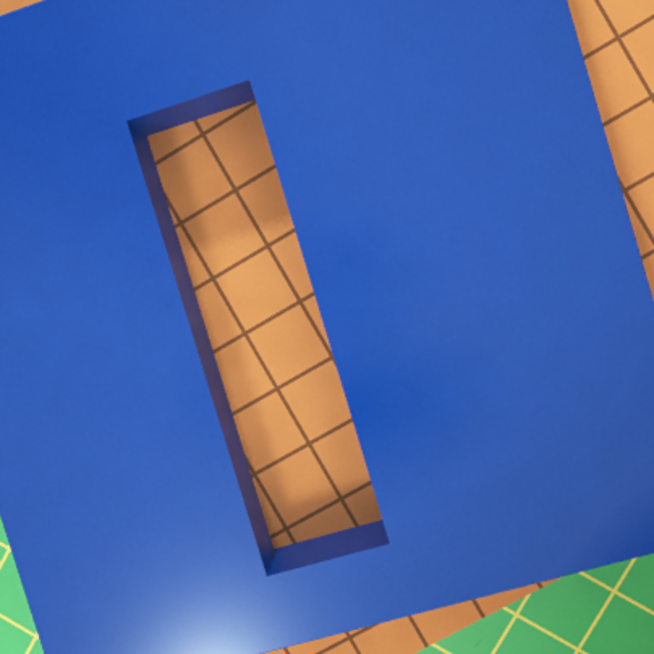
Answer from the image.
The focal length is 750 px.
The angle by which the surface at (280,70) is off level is 0°.
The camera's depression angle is 86°.
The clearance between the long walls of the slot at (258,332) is 4.0cm.
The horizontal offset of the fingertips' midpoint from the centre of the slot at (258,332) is 3.0cm.
